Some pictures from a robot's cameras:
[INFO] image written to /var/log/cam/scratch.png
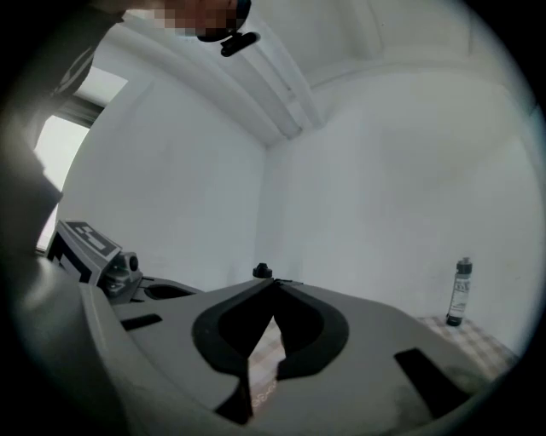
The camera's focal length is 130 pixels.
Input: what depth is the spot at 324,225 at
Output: Approx. 25.3 inches.
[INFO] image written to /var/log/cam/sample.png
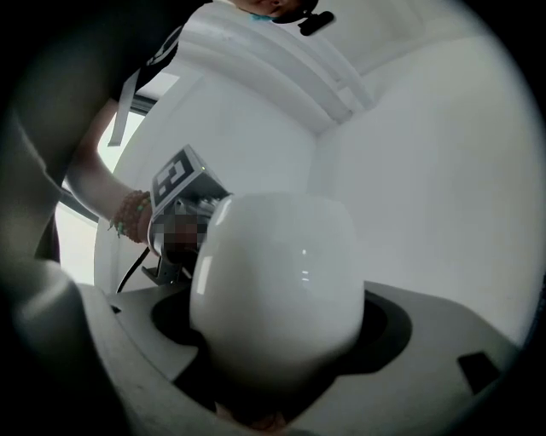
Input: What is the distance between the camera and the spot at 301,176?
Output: Approx. 34.0 inches.
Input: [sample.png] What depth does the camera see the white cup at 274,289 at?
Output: Approx. 2.5 inches.
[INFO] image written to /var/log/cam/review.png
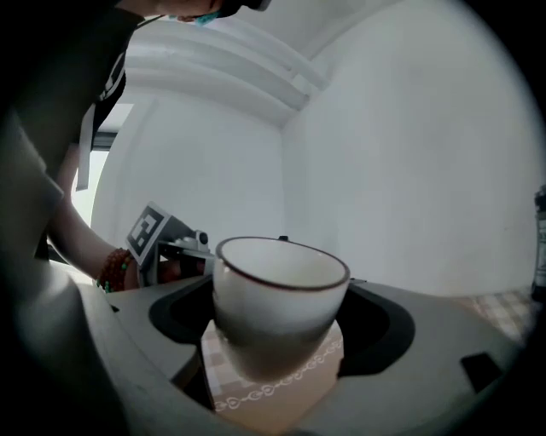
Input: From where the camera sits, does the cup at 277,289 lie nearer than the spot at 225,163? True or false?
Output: True.
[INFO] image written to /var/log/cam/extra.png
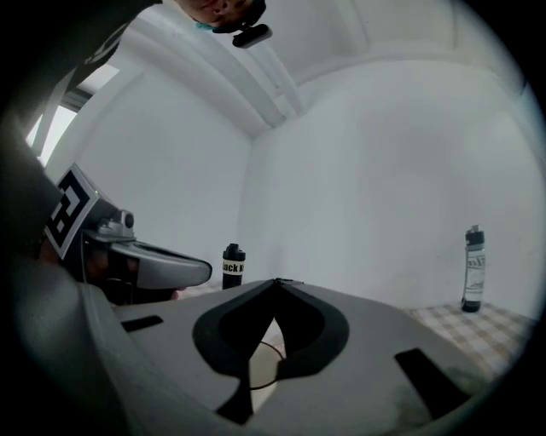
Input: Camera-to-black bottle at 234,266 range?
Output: Approx. 17.0 inches.
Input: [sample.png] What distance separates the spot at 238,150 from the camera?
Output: Approx. 26.0 inches.
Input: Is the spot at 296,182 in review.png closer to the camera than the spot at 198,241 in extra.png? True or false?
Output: False.
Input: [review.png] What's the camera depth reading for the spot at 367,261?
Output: Approx. 16.0 inches.
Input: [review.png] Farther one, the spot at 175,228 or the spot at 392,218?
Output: The spot at 392,218.
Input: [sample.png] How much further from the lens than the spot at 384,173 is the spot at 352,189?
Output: Approx. 4.9 inches.
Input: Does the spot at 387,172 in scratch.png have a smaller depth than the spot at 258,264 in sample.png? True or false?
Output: False.
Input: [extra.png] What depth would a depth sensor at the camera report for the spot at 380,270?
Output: Approx. 14.0 inches.
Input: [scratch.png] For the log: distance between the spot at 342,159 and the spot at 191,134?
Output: Approx. 33.8 inches.
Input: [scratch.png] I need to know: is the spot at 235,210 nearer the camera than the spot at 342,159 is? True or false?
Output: False.
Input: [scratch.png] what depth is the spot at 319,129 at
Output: Approx. 30.8 inches.
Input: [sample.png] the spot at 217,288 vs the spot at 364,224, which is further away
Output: The spot at 364,224.
